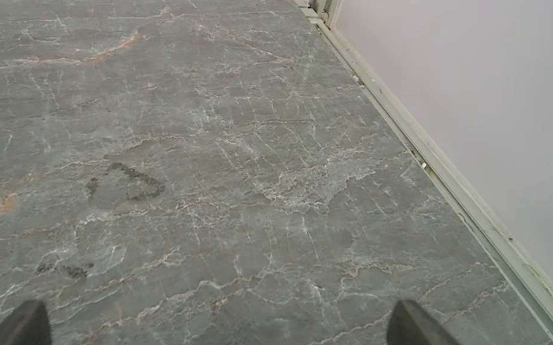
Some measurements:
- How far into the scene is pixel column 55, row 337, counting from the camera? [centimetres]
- Around 19.3 cm.
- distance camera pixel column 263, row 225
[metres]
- Around 0.272 m.
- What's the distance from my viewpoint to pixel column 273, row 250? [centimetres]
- Around 26.1 cm.
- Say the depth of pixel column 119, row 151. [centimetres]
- Around 28.0 cm.
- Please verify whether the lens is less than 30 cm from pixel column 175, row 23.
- Nope.
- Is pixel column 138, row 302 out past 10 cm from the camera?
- Yep.
